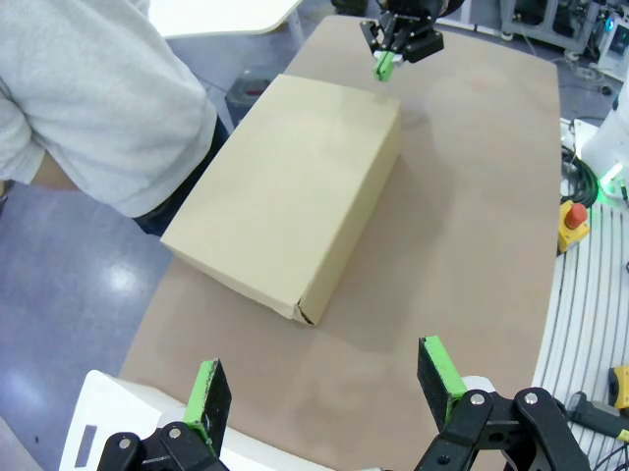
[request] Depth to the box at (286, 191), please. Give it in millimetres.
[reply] About 451 mm.
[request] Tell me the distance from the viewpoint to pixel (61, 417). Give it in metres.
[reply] It's 1.465 m away.
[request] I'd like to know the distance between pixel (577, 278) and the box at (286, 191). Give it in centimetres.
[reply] My estimate is 57.7 cm.
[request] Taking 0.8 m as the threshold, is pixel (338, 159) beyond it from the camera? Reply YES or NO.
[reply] NO
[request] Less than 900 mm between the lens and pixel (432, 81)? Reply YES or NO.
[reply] YES
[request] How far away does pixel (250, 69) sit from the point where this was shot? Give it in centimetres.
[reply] Somewhere near 145.4 cm.
